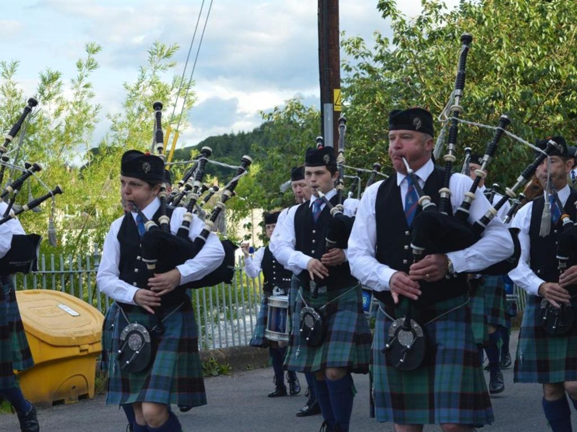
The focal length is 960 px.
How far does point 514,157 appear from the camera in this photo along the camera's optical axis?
518 inches

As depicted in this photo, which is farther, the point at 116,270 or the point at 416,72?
the point at 416,72

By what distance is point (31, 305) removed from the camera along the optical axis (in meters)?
7.45

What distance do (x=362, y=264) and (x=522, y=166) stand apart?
9849mm

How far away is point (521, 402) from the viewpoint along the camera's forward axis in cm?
722

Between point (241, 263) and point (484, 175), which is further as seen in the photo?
point (241, 263)

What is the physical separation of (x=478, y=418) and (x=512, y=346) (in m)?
7.12

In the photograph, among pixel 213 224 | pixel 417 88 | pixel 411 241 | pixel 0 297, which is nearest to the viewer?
pixel 411 241

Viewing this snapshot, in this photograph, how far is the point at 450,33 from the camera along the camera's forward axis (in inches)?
552

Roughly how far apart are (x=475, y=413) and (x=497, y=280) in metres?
3.91

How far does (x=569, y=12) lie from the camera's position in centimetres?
1491

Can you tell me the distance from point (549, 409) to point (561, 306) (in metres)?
0.56

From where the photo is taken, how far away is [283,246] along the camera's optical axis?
247 inches

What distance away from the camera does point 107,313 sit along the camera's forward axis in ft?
18.5

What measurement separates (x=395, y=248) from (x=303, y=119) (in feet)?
38.9

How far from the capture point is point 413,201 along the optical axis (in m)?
4.24

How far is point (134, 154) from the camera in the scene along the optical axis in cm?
484

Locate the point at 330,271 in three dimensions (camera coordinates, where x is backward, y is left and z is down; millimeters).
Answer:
(-6047, -263, 352)

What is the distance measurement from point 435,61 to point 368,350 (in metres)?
8.33

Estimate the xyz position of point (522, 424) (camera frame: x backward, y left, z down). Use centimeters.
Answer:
(-634, -154, 137)

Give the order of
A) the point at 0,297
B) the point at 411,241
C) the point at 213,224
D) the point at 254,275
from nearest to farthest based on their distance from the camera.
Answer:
the point at 411,241
the point at 213,224
the point at 0,297
the point at 254,275

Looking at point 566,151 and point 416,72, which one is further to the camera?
point 416,72

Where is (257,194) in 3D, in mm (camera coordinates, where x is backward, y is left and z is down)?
(-15586, 506, -351)
